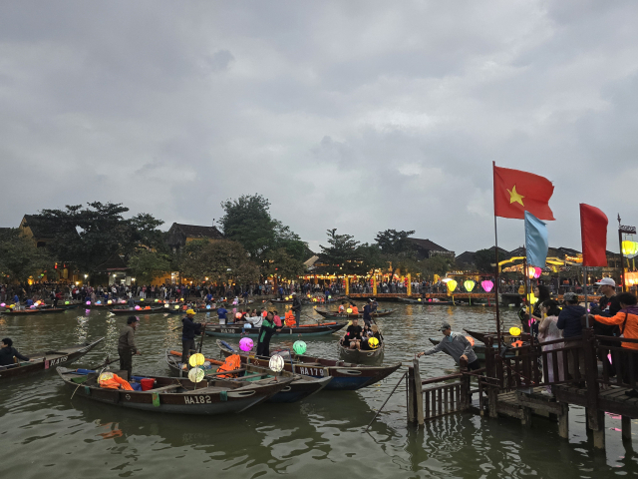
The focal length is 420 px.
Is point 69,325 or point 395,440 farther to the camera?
point 69,325

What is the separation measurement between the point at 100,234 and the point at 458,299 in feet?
137

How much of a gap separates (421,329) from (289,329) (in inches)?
297

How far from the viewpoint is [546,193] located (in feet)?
32.8

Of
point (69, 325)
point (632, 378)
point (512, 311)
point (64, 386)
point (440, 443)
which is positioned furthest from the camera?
point (512, 311)

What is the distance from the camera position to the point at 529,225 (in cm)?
916

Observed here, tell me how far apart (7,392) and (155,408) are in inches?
205

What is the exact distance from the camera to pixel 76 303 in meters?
36.9

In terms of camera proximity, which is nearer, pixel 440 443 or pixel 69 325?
pixel 440 443

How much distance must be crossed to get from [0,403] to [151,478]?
631cm

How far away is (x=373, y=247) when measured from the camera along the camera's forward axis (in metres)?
55.6

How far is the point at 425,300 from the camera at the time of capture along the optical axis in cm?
4091

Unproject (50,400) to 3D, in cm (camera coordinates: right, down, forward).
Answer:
(-669, 401, 1045)

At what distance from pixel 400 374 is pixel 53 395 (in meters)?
9.42

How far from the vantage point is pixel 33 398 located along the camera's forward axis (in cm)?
1062

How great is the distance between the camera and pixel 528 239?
30.1 ft

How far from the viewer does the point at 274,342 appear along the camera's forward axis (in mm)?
19906

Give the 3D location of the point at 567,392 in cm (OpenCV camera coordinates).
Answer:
(412, 254, 696)

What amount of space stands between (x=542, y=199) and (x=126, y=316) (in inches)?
1164

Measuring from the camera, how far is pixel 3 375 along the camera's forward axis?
456 inches

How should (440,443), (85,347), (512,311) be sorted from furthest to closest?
(512,311), (85,347), (440,443)

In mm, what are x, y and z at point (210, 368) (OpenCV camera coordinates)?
(-2901, 3463, 11266)

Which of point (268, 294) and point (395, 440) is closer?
point (395, 440)
